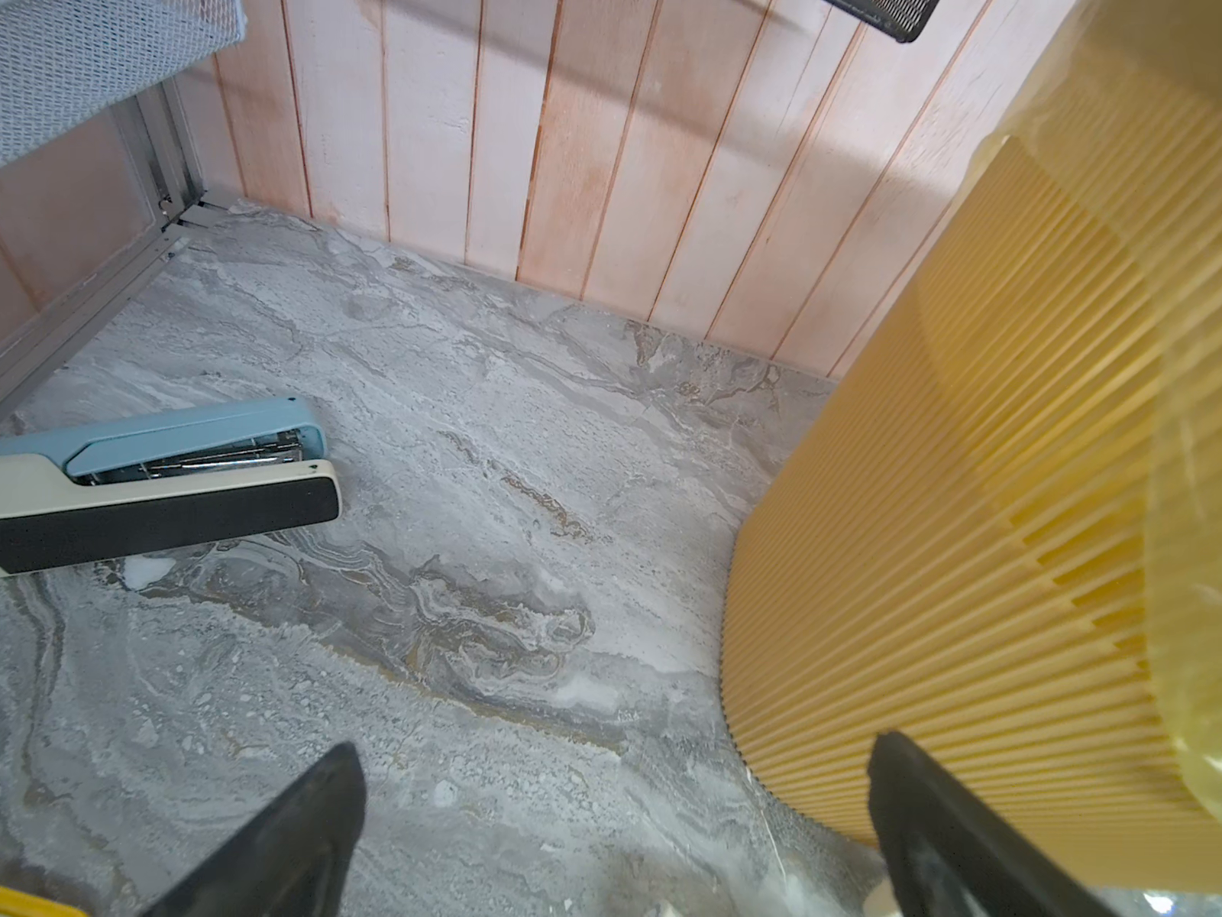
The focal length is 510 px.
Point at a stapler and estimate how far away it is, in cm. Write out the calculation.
Position in the image: (191, 475)
Edge pixels: (110, 422), (131, 554)
Span in the image = sqrt((131 - 110)^2 + (554 - 422)^2) = 134 px
Physical span: about 6.2 cm
Distance from the camera = focal length * physical span / span in the image = 510 * 6.2 / 134 = 23.6 cm
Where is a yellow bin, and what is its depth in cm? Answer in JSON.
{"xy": [939, 578], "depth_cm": 15.9}
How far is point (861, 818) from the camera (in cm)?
24.9
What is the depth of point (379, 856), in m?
0.217
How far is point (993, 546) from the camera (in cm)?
14.1
